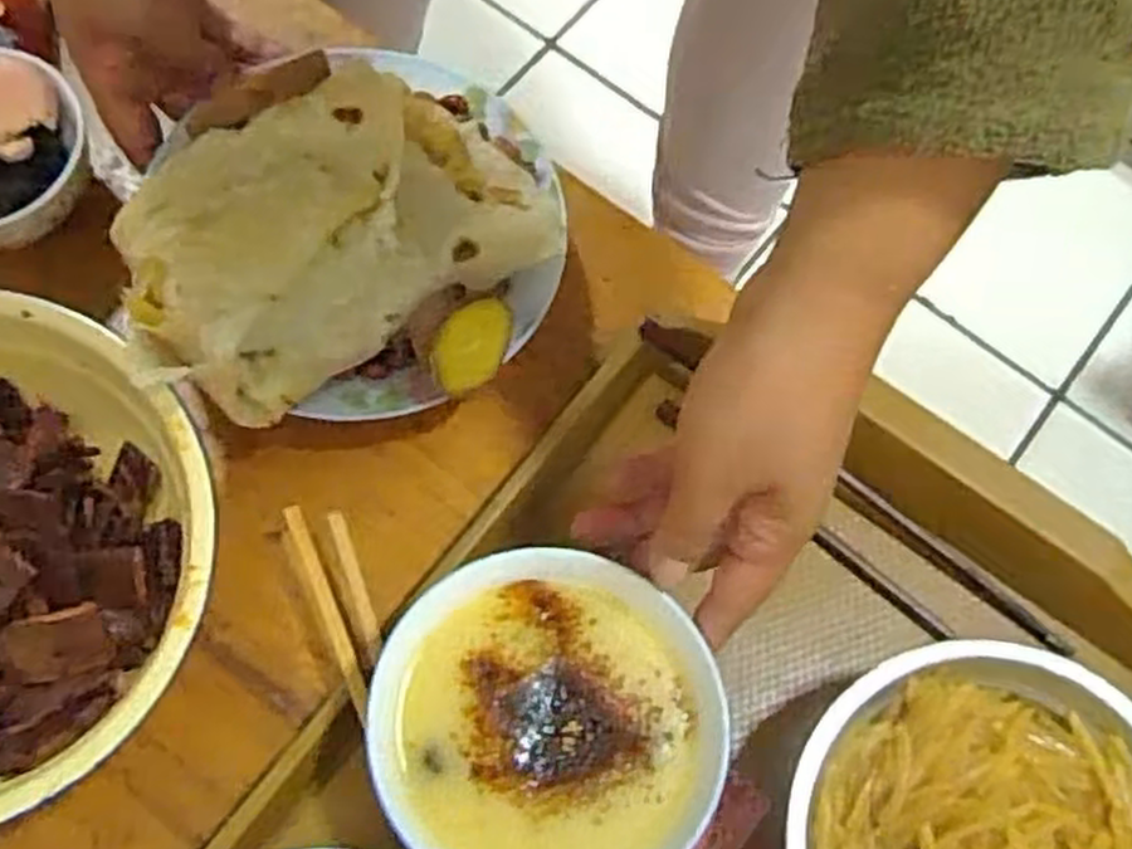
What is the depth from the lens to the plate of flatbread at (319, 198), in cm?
43.0
